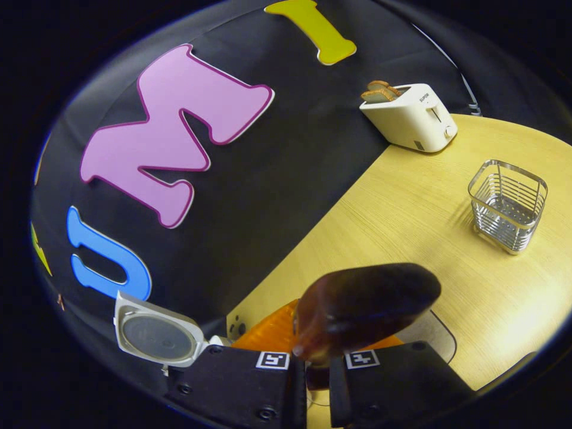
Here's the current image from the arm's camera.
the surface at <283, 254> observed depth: 0.550 meters
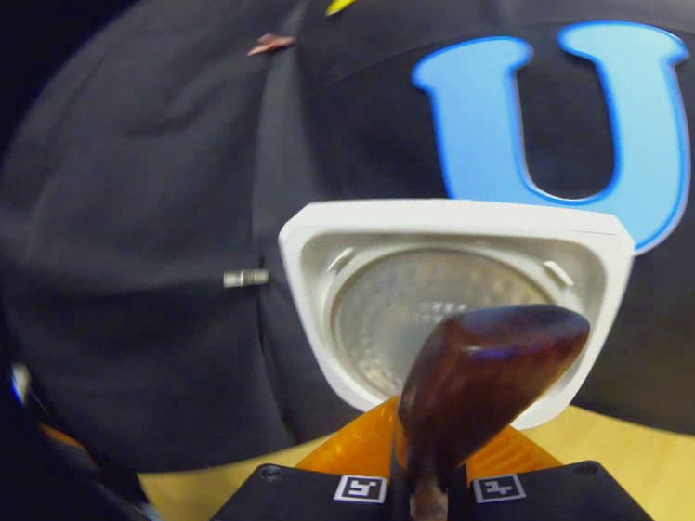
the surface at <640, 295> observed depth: 0.189 meters
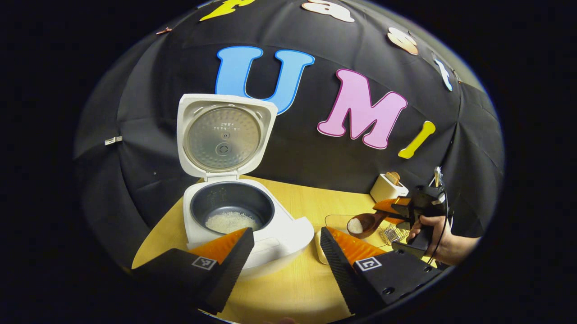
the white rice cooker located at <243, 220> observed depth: 0.387 meters
